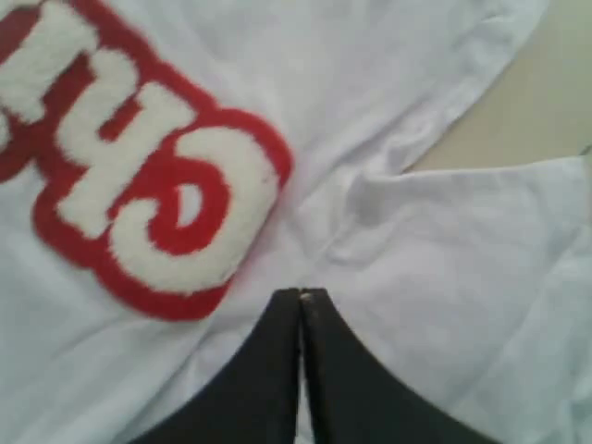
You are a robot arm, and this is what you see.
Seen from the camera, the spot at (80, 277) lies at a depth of 20.4 cm.
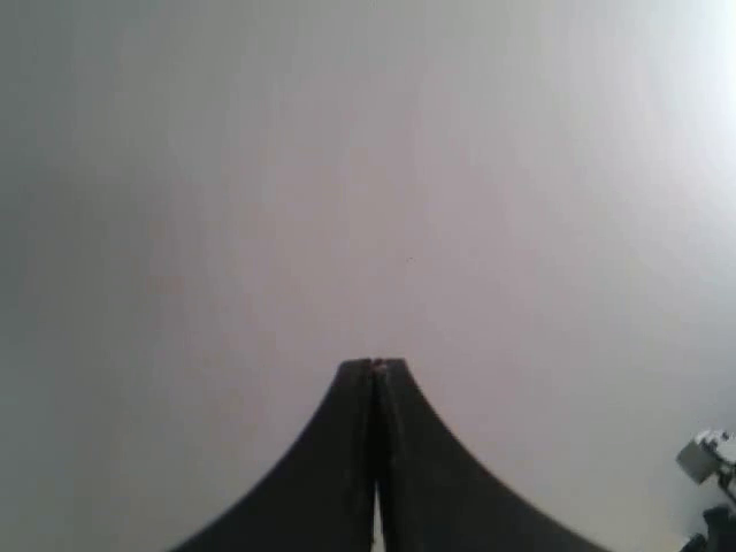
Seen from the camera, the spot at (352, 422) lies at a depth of 9.2 cm.
